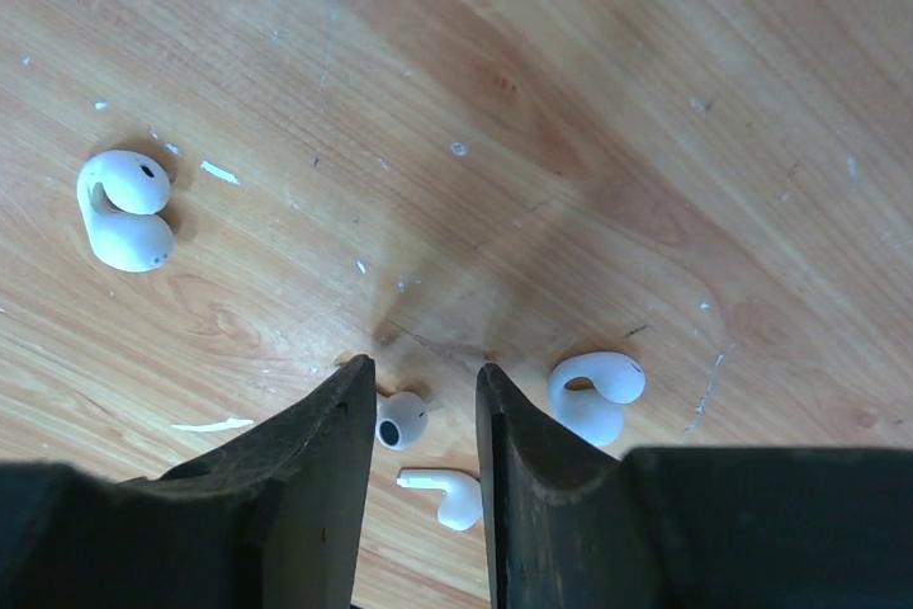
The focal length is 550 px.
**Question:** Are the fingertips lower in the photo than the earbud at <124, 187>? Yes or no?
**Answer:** yes

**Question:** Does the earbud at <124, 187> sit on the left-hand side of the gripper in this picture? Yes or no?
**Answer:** yes

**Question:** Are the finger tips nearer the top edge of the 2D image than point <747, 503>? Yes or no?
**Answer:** yes

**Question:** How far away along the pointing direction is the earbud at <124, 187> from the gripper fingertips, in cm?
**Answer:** approx. 1.0 cm

